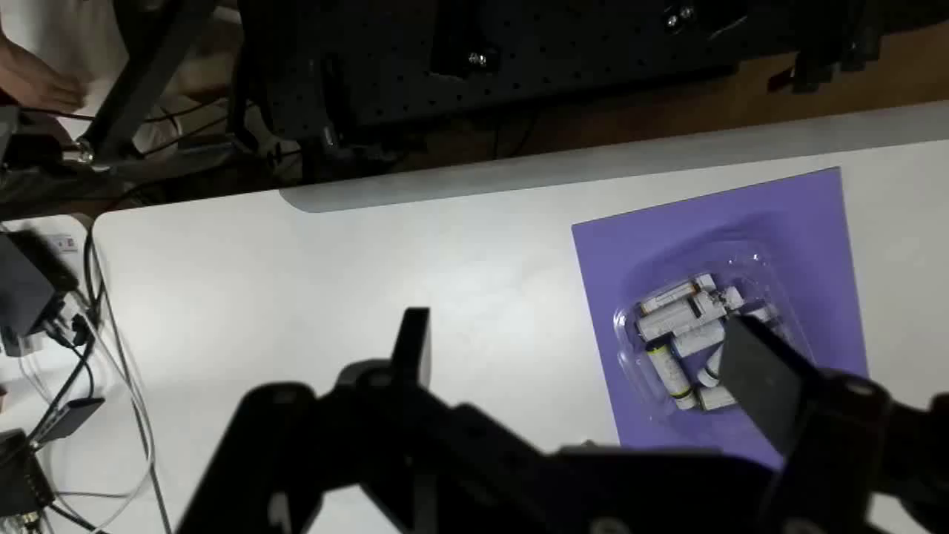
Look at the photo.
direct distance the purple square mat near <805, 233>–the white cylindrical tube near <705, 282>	10.8 cm
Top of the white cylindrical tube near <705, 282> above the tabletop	3.1 cm
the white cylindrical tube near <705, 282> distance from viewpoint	55.5 cm
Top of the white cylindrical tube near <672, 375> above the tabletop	3.0 cm
